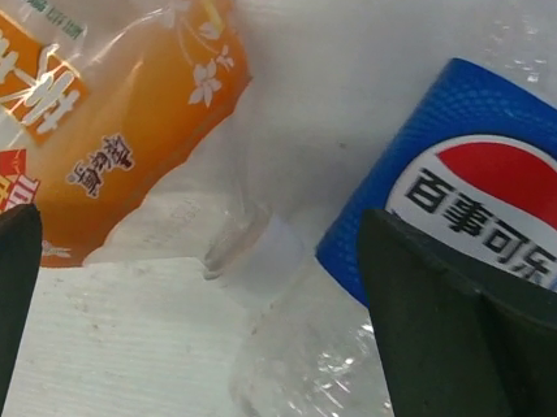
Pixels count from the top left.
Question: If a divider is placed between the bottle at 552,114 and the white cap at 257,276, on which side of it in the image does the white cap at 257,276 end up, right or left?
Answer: left

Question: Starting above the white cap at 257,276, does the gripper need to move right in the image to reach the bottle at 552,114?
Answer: yes

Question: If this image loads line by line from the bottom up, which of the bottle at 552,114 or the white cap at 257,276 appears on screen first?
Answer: the white cap

